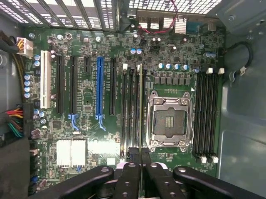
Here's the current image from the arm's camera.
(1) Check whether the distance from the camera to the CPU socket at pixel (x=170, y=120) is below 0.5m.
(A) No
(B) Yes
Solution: (B)
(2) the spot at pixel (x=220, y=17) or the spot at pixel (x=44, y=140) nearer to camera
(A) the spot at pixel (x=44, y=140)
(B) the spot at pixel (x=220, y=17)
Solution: (B)
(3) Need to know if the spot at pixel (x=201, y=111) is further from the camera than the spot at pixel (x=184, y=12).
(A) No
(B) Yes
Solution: (B)
